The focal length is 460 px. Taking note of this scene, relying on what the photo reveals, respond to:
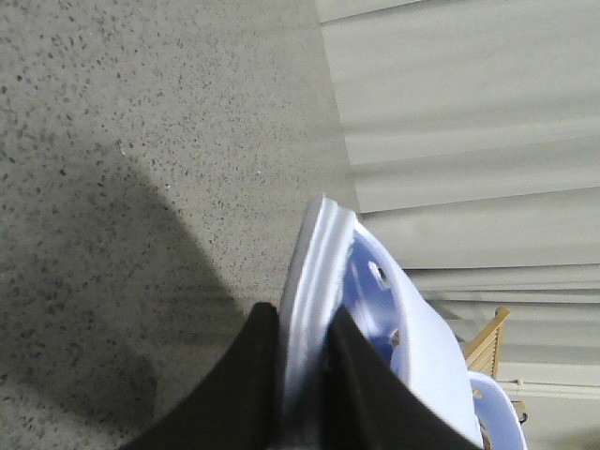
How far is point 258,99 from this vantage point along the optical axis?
1.240 ft

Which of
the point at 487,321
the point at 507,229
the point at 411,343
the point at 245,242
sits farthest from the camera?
the point at 487,321

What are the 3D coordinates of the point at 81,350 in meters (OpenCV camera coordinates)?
(-0.085, 0.056, 0.182)

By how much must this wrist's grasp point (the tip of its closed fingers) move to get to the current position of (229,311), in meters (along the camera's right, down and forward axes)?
(-0.047, 0.037, 0.193)

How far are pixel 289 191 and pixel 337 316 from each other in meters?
0.348

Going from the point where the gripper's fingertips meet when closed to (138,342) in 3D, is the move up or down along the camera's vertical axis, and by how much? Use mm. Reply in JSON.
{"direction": "down", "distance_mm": 30}

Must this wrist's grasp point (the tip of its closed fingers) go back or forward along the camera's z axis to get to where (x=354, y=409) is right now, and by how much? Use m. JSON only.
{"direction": "back", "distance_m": 0.044}

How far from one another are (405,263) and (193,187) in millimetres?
801

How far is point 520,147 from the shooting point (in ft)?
2.354

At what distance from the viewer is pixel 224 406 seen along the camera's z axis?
7.1cm

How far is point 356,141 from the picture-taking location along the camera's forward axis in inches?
29.43

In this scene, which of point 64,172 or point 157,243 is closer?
point 64,172

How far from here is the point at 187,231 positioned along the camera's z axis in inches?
10.30

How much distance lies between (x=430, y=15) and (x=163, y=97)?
0.440m

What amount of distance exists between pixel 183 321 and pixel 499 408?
16.2 cm

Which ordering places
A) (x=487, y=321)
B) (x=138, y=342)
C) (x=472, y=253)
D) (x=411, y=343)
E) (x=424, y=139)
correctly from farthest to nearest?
(x=487, y=321), (x=472, y=253), (x=424, y=139), (x=138, y=342), (x=411, y=343)

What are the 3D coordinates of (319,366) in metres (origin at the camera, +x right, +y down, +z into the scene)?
(0.004, 0.033, 0.096)

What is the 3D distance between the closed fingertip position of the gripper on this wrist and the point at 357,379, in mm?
38

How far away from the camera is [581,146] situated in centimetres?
71.3

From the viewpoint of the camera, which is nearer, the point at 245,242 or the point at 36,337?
the point at 36,337

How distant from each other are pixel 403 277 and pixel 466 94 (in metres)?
0.581

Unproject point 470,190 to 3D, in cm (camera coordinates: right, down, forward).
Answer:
(29.2, -2.7, 79.9)

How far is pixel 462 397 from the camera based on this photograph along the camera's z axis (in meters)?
0.157

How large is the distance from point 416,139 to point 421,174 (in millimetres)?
94

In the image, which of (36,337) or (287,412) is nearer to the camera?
(287,412)

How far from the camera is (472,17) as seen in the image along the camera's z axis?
56.6cm

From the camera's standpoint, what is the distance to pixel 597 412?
1.373 meters
